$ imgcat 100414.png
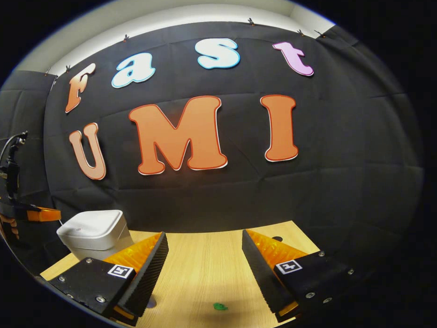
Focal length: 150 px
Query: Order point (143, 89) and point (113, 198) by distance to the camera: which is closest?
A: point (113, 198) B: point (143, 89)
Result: B
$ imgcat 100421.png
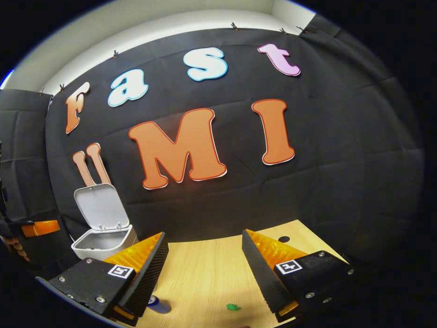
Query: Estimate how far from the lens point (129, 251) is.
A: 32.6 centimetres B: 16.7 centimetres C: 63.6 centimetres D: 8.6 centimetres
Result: D
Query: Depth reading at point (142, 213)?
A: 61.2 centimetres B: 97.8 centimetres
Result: A
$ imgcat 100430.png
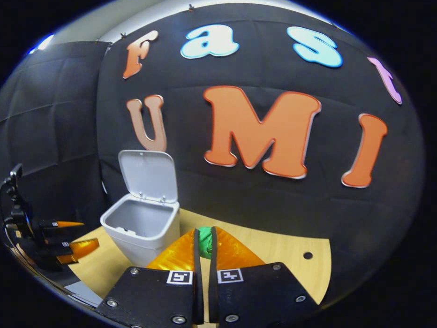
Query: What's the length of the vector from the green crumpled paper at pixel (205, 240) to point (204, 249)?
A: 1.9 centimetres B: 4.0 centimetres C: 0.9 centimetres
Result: C
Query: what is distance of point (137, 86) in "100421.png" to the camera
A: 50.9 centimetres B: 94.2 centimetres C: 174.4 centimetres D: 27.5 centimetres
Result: A
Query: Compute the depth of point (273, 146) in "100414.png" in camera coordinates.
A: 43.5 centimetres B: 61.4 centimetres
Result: B
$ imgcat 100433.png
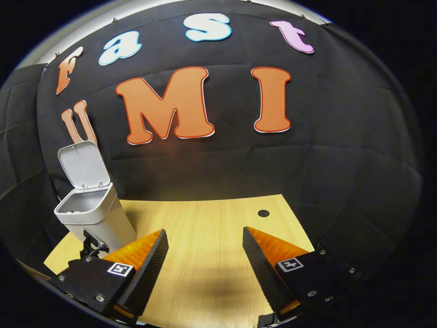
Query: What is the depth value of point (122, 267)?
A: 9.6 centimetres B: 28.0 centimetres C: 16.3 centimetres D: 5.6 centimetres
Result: D
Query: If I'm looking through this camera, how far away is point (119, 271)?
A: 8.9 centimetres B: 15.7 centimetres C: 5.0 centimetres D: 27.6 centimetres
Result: C
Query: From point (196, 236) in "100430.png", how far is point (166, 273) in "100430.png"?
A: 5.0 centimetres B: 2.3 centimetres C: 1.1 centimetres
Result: A
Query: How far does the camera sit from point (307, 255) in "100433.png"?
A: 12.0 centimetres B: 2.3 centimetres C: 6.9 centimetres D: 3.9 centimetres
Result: C
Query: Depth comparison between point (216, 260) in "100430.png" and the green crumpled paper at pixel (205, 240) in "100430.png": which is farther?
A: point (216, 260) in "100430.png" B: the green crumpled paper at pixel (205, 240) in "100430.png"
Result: B
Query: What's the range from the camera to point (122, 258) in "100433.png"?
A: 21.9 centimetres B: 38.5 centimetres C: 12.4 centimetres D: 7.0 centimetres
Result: D
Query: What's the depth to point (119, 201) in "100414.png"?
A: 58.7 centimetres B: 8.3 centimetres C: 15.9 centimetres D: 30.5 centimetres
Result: A
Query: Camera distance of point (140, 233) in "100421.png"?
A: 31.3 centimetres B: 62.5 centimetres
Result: B
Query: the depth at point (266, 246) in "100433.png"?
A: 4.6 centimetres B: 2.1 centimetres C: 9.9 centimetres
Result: C
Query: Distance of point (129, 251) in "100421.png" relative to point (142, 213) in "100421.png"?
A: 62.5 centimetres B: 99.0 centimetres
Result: A
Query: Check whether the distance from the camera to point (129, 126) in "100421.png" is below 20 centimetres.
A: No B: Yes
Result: A
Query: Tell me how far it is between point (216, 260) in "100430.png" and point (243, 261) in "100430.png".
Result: 1.6 centimetres
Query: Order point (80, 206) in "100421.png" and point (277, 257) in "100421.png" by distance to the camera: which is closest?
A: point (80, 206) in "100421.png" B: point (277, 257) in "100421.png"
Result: B
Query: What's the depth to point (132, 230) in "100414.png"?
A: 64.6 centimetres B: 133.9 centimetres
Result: A
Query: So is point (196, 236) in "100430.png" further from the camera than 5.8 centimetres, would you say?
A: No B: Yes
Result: B
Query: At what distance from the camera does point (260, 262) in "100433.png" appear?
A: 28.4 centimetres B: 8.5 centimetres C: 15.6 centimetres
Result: B
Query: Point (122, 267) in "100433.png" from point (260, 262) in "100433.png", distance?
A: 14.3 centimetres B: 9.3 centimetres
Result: B
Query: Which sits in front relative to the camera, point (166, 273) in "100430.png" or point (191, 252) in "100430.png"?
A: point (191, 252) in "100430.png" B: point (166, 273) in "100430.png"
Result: B
